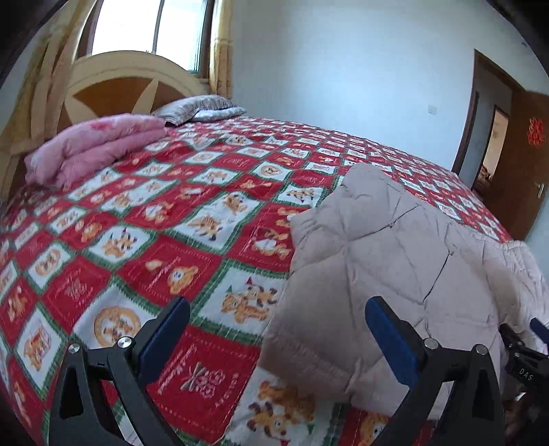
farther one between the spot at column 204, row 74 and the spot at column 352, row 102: the spot at column 352, row 102
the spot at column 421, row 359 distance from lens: 2.0 inches
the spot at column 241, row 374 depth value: 5.7 inches
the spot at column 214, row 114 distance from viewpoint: 41.4 inches
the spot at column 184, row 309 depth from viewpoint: 3.7 inches
